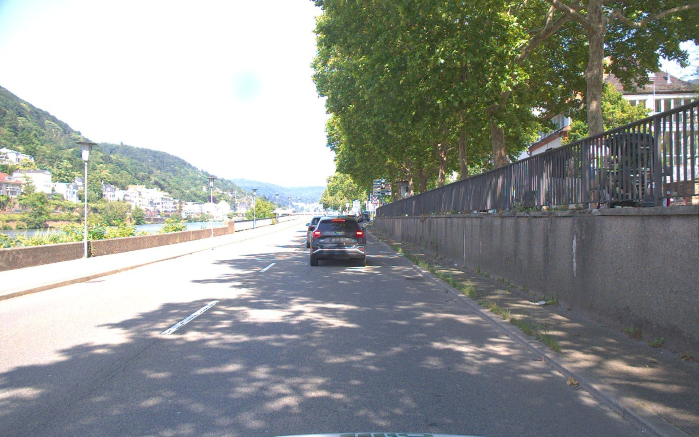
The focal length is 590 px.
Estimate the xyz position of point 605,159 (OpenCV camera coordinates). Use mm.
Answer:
(3483, -737, 8175)

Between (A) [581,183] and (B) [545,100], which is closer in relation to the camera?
(A) [581,183]

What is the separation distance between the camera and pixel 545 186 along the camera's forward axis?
1055 centimetres

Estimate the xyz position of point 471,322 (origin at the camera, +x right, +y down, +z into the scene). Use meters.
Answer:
(1.72, 1.51, 8.66)

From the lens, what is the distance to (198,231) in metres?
39.7

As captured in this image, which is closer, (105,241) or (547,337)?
(547,337)

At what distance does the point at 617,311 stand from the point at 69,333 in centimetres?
726

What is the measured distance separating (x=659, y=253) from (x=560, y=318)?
208 cm

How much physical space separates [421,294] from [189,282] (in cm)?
594

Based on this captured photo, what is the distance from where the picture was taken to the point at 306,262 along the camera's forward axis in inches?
800

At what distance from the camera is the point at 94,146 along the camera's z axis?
73.9 ft

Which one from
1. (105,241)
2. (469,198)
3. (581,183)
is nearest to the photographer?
(581,183)

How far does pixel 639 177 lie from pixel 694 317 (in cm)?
198

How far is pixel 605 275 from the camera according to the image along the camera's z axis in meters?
7.74

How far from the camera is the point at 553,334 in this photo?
7073 millimetres

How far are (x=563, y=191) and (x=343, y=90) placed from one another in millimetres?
23655

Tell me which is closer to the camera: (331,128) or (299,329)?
(299,329)

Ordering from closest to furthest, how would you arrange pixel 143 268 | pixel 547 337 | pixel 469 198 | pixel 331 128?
pixel 547 337 → pixel 469 198 → pixel 143 268 → pixel 331 128

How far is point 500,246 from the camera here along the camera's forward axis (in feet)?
42.4

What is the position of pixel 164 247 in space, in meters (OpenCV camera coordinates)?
(-10.24, 1.64, 31.51)

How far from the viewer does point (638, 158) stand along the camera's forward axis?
23.7 ft

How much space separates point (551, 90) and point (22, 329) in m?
28.5

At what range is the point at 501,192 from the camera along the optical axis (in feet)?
44.4
